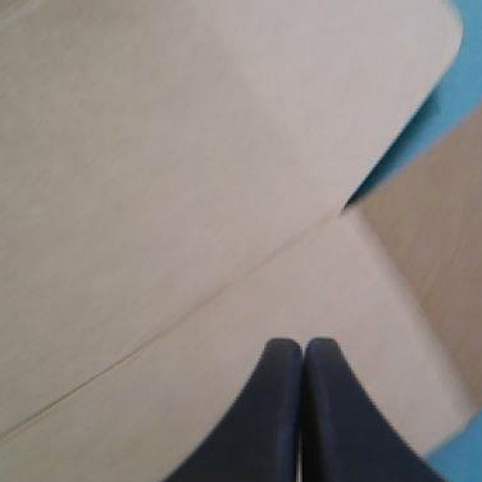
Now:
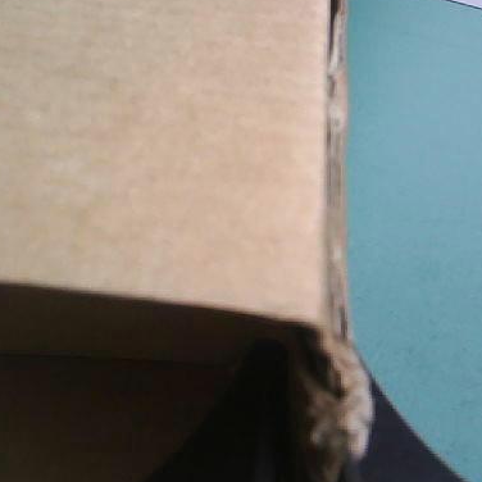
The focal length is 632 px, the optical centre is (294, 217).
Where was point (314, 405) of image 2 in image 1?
on the gripper
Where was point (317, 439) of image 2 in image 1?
on the gripper
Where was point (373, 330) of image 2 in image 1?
out of view
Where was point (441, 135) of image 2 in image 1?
out of view
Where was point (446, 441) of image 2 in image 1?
out of view
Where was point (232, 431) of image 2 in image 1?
on the gripper
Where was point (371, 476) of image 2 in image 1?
on the gripper
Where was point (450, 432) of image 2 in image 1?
out of view
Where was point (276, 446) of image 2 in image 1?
on the gripper
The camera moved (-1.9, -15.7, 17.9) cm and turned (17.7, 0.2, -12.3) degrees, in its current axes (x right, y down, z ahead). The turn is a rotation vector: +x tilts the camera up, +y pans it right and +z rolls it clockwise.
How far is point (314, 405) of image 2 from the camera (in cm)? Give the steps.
Match in image 1: it moves with the camera, so can't triangulate
Depth ≈ 9.0 cm
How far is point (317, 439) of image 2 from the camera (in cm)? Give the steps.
Match in image 1: it moves with the camera, so can't triangulate
Depth ≈ 8.7 cm
